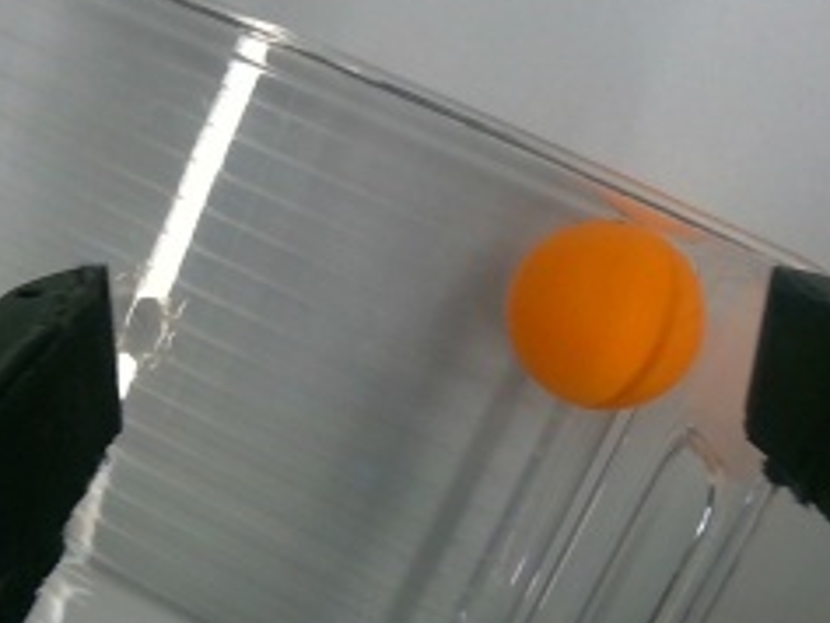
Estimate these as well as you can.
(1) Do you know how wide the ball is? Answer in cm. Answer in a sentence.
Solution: It's about 3.9 centimeters across.
